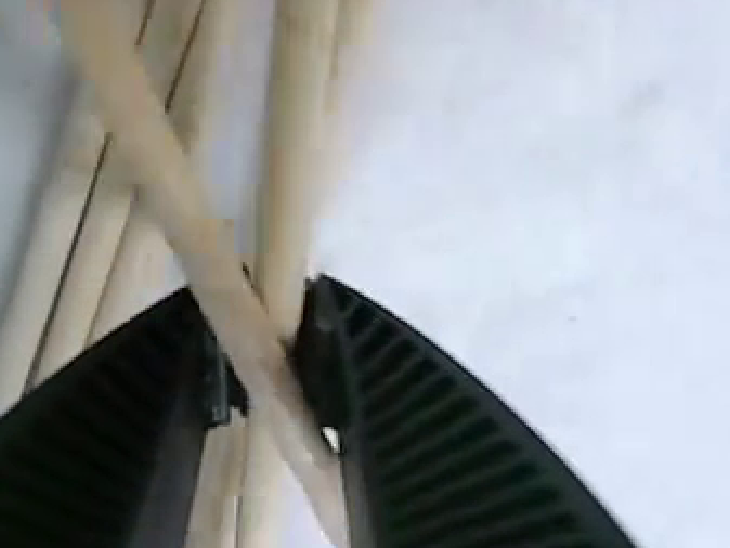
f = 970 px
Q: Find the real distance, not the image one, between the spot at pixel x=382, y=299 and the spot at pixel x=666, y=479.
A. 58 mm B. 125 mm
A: A
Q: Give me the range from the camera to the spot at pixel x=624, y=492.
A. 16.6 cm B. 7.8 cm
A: A
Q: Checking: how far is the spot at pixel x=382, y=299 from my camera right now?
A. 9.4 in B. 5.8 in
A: B
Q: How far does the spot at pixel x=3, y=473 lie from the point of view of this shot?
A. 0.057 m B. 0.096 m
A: B
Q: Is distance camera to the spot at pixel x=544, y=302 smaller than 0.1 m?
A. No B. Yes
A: A
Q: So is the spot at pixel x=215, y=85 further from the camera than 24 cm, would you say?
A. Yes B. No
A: B
